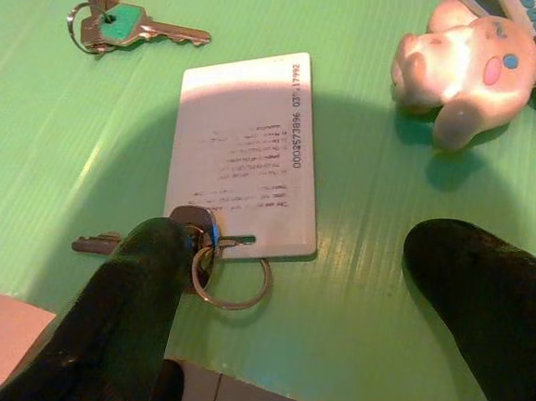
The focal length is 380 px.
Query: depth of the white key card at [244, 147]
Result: 0.123 m
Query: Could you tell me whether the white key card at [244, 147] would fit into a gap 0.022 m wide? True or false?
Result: false
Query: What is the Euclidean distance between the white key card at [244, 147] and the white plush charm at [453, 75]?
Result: 0.065 m
